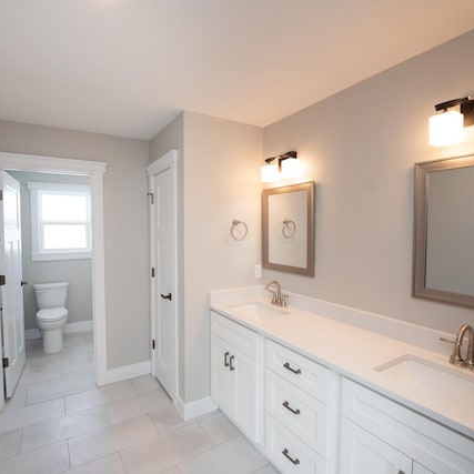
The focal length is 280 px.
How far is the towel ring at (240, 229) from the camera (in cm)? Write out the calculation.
Edge pixels: (237, 219), (237, 241)
Actual size ≈ 19.7 cm
Size in the image = 241 - 219 = 22 px
Distance from the camera = focal length * actual size / size in the image = 280 * 19.7 / 22 = 250.7 cm
